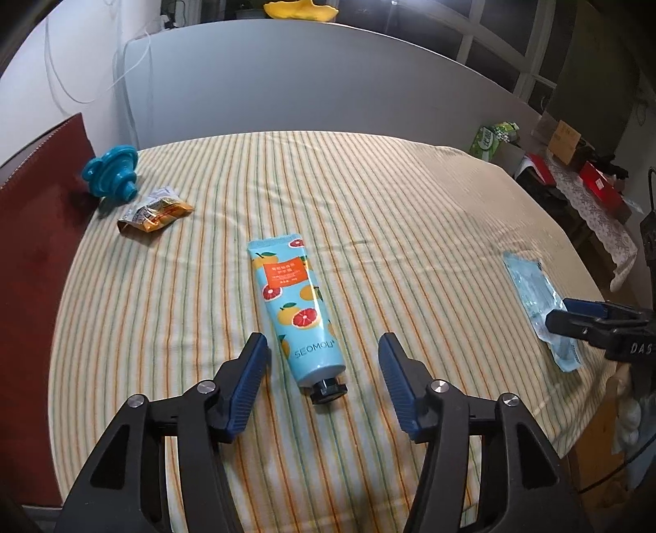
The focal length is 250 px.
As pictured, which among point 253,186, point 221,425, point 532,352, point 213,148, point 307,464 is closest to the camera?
point 221,425

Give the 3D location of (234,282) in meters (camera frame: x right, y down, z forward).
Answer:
(-0.053, 0.006, 0.147)

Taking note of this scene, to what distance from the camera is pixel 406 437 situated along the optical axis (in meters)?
0.103

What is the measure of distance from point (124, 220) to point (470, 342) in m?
0.267

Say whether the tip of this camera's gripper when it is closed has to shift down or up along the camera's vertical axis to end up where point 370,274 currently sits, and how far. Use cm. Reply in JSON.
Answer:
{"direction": "up", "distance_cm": 3.3}

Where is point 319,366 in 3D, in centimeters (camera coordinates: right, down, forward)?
(-0.1, 4.1, 10.4)

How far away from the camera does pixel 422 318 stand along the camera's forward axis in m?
0.148

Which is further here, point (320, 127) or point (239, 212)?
point (320, 127)

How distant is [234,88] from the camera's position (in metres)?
0.479

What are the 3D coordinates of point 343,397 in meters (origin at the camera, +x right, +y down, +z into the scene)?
(0.010, 0.062, 0.114)

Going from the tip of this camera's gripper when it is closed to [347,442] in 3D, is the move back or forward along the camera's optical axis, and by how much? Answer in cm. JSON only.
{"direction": "back", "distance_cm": 3.1}

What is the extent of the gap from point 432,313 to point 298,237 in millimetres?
101

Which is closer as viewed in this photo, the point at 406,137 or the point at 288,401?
the point at 288,401

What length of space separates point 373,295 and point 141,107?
2.355ft

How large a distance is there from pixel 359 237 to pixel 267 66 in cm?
56.8

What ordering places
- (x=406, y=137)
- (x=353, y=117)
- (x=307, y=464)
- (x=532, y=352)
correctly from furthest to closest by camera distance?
(x=406, y=137)
(x=353, y=117)
(x=532, y=352)
(x=307, y=464)

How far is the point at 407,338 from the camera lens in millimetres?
138

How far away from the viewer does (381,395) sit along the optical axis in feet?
0.382

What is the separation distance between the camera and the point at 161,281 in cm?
14.0

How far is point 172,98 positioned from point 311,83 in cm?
36.2

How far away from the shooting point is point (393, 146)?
1.004ft

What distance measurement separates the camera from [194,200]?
0.625ft

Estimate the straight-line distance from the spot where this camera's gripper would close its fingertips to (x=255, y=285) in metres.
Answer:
0.051

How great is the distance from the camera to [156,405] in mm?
66

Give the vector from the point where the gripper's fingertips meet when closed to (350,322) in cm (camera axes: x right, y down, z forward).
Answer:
(1.6, -0.6, 1.0)

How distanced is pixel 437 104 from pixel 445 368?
2.663 ft

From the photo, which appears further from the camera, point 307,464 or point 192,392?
point 307,464
